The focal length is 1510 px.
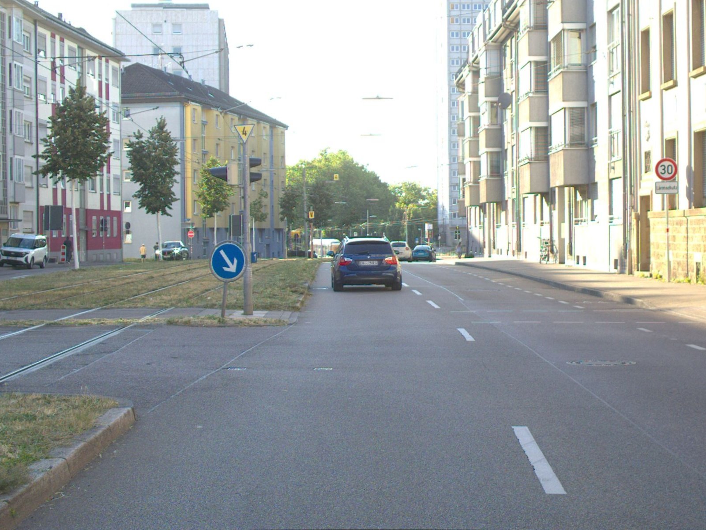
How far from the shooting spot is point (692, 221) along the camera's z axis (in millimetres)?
39445

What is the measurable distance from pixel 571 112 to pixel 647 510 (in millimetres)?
47924

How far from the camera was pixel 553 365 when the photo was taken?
55.9 ft

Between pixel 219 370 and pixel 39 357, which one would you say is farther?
pixel 39 357

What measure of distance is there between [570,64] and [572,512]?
48.6m

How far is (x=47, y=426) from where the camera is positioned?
10.6 metres

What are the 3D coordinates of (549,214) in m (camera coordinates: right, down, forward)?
(8.93, -2.28, 68.60)

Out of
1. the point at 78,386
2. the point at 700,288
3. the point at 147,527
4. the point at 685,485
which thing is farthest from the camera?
the point at 700,288

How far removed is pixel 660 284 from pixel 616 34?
45.3 ft

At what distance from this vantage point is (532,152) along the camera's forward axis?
241ft

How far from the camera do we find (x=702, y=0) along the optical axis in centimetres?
3839

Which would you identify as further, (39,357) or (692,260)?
(692,260)

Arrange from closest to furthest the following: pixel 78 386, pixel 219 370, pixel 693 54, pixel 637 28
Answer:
pixel 78 386 → pixel 219 370 → pixel 693 54 → pixel 637 28

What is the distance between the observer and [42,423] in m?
10.9

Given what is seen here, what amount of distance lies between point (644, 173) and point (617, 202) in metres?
4.85

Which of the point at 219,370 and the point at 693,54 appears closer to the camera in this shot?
the point at 219,370

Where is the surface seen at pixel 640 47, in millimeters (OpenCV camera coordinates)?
(8774, -6595, 46041)

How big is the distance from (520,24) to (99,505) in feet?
220

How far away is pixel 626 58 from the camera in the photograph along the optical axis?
159 ft

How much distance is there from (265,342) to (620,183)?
31.1 m

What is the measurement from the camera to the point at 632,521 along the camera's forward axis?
8117 mm

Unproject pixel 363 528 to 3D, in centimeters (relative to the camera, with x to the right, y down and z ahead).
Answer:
(6, 135, 782)

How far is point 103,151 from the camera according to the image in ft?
199
